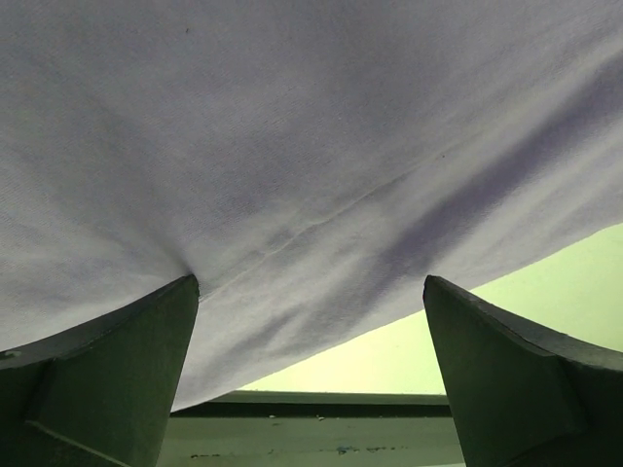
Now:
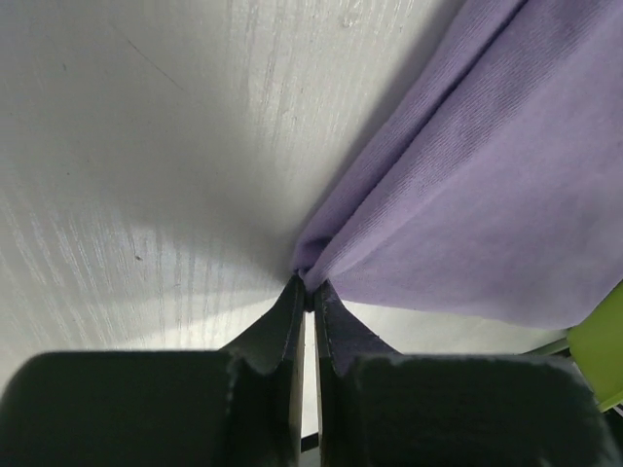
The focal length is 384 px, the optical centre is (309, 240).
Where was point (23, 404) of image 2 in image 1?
on the gripper
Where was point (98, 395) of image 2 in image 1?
on the gripper
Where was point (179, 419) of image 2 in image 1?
on the gripper
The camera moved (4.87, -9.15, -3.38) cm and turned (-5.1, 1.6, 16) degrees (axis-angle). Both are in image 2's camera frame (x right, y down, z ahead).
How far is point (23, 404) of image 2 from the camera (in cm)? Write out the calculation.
Match in image 1: it moves with the camera, so can't triangulate
Depth by eye ~ 3.1 cm
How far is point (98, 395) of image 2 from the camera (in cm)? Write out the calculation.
Match in image 1: it moves with the camera, so can't triangulate
Depth by eye ~ 3.2 cm
